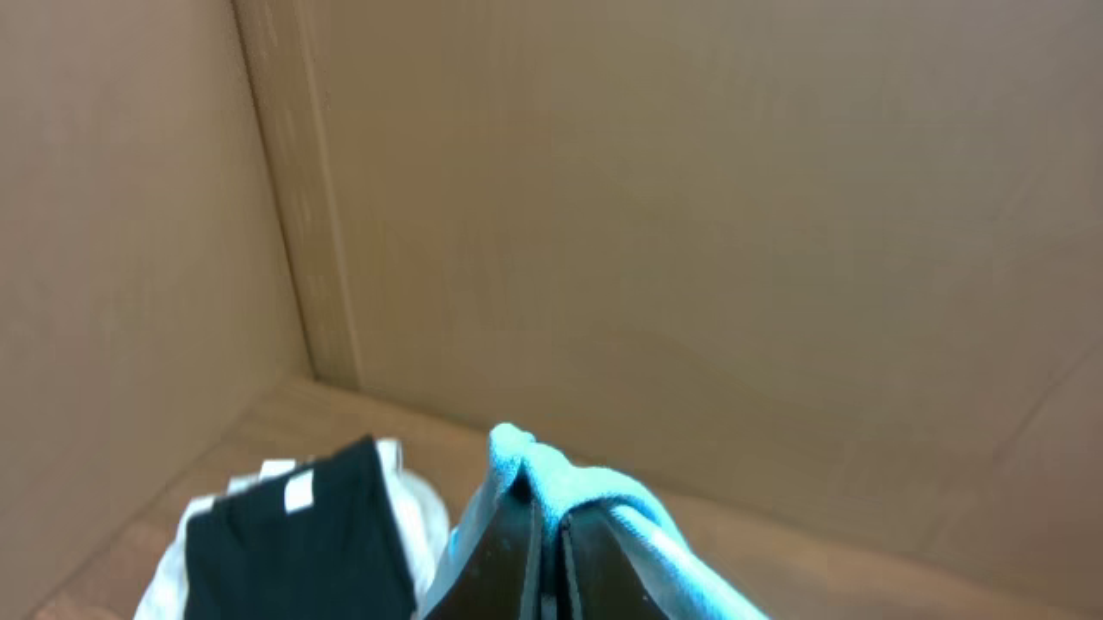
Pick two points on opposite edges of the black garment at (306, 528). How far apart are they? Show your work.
True span ≈ 20.0 cm
Endpoints: (188, 528), (395, 528)
Span in pixels = 395 - 188 = 207 px
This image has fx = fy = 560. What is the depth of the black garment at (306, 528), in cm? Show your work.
Distance = focal length * true span / span in pixels = 560 * 20.0 / 207 = 54.1 cm
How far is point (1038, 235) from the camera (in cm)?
47.9
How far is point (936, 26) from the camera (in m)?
0.422
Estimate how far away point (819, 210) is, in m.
0.521
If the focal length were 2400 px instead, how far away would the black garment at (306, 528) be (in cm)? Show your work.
Distance = focal length * true span / span in pixels = 2400 * 20.0 / 207 = 231.9 cm
